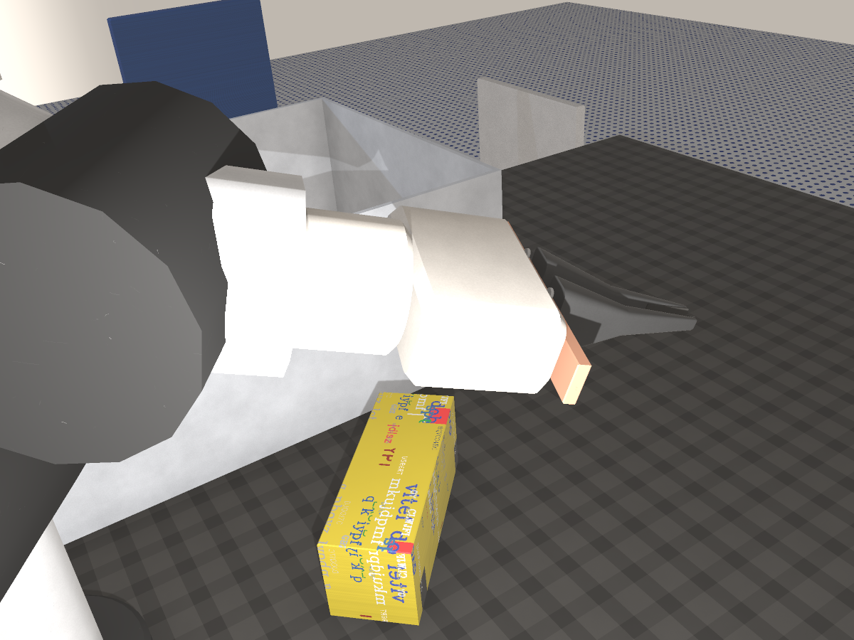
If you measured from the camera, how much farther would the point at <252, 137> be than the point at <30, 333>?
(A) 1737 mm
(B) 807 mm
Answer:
B
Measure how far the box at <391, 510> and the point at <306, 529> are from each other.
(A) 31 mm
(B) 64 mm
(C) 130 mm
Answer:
C
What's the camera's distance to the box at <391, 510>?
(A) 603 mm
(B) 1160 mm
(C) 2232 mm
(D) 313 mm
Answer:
A
